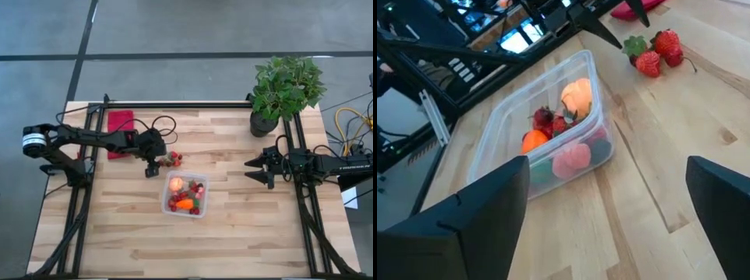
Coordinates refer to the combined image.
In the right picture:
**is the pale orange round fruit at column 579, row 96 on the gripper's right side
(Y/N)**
N

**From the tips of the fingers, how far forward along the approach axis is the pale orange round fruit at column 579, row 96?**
24.3 centimeters

